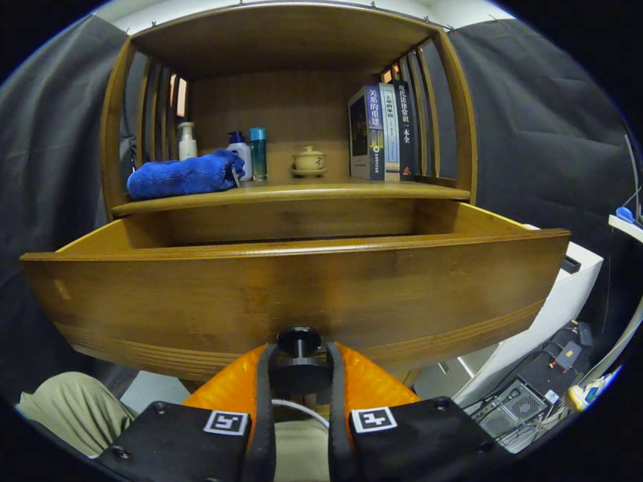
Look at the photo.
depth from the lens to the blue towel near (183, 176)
about 30.3 cm
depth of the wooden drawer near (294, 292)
about 13.8 cm
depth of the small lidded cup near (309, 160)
about 54.8 cm
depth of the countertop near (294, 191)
about 30.2 cm
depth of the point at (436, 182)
about 42.5 cm
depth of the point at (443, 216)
about 37.2 cm
